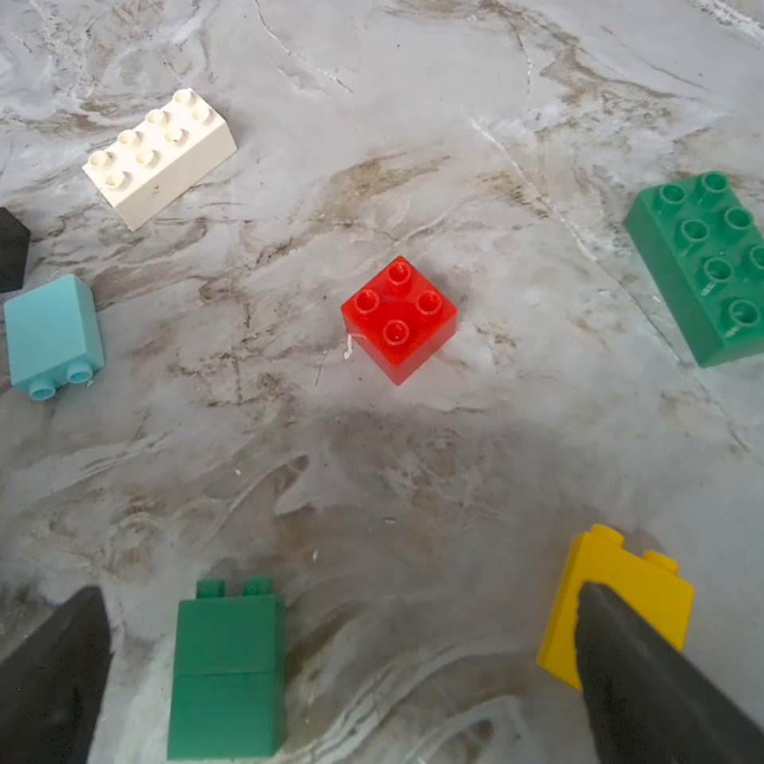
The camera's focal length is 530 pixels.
Would you say the square light blue brick at (51, 318) is less than 0.45 meters from the gripper's fingertips?
Yes
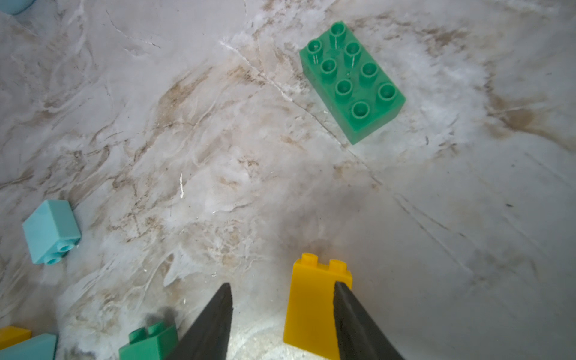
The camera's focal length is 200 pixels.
Would you say the light blue brick at (51, 226) is less than 0.1 meters from the gripper's fingertips?
No
